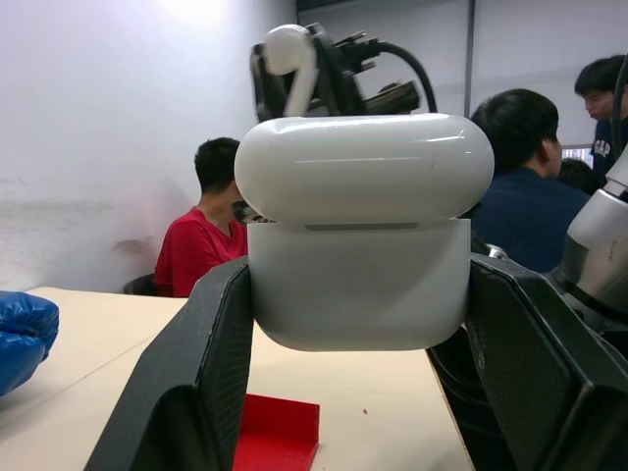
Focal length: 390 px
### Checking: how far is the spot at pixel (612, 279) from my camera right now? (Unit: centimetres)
26.2

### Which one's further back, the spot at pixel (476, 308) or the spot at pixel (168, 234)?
spot at pixel (168, 234)

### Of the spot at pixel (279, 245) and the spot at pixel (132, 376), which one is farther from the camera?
spot at pixel (279, 245)

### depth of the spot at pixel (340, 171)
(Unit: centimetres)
7.5

